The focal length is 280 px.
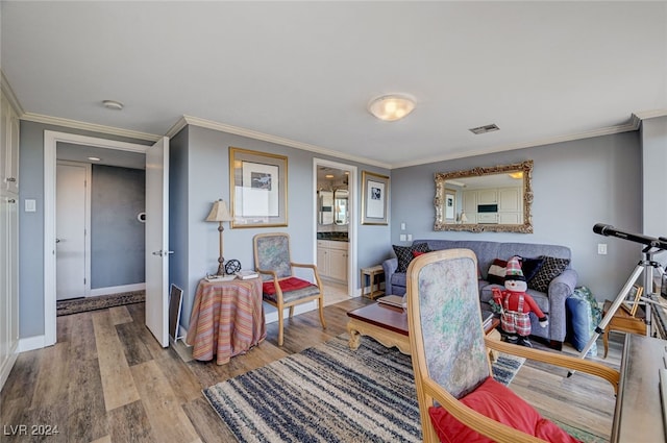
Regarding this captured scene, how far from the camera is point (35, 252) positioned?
2.59 metres

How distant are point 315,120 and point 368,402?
2.41 m

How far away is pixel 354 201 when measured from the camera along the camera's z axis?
14.3 feet

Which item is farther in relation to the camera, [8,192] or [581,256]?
[581,256]

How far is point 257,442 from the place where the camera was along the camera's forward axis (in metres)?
1.51

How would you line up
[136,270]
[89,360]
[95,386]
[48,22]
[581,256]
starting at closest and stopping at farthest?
[48,22] < [95,386] < [89,360] < [581,256] < [136,270]

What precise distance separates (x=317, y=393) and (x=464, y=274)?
139 cm

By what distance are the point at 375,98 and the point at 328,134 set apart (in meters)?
1.08

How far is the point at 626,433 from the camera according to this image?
1.99ft

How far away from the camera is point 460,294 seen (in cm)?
117

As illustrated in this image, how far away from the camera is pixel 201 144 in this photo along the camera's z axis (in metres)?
2.76

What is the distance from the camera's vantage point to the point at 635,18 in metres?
1.34

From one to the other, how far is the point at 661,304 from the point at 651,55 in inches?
56.4

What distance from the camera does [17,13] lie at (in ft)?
4.30

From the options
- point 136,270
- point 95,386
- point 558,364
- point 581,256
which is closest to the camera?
point 558,364

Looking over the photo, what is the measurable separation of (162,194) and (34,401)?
171cm

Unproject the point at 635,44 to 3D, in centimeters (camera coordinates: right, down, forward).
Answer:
(167, -98, 152)

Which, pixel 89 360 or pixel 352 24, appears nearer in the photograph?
pixel 352 24

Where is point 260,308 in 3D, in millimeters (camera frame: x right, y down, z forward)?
(-700, 824, 2625)

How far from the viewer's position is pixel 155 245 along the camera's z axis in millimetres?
2812

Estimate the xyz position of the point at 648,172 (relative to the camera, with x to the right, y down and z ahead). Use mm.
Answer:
(2843, -442, 2484)

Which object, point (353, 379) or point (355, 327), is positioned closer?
point (353, 379)

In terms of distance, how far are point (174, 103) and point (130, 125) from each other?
899 millimetres
